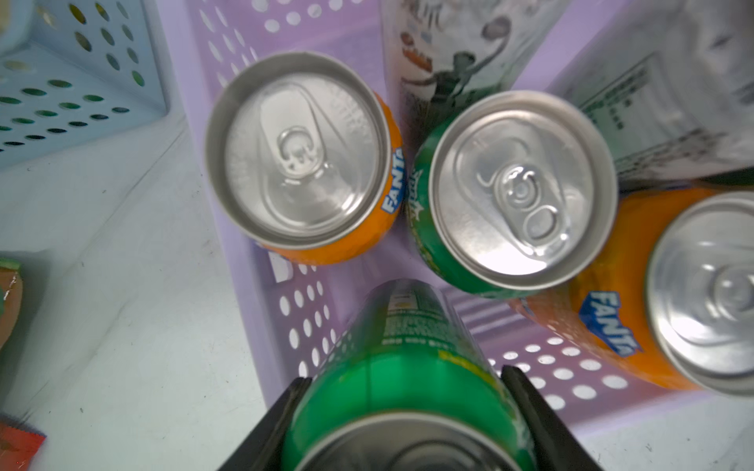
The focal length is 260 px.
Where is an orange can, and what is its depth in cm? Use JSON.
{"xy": [304, 161], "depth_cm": 7.3}
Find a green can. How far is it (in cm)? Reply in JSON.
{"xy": [514, 183], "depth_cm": 7.2}
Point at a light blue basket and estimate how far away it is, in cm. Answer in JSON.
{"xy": [79, 81], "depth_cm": 13.9}
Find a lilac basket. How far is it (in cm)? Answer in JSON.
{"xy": [297, 301], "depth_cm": 12.8}
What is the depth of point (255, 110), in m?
0.07
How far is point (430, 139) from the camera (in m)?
0.08
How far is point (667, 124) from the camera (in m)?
0.07
